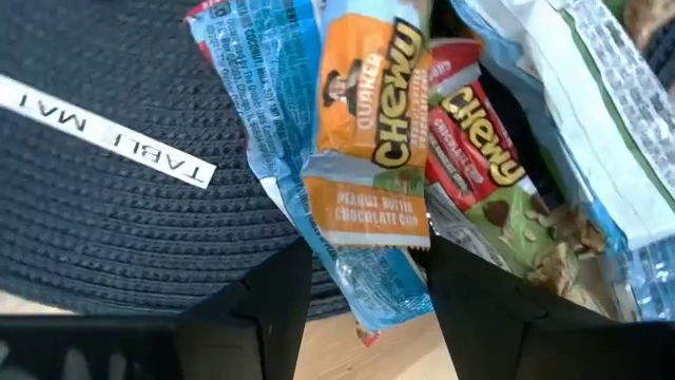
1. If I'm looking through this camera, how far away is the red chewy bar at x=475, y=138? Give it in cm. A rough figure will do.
10 cm
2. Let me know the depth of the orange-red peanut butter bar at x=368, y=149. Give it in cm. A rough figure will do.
8 cm
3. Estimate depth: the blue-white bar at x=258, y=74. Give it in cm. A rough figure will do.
9 cm
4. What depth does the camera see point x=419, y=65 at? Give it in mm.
84 mm
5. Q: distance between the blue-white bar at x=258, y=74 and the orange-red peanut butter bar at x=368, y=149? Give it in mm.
35 mm
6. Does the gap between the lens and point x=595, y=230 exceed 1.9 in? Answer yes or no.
yes
